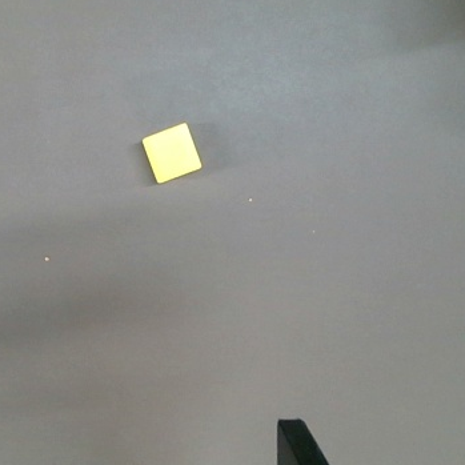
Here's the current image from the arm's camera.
[INFO] distance from fingertips to the yellow block at 171,148: 39.7 cm.
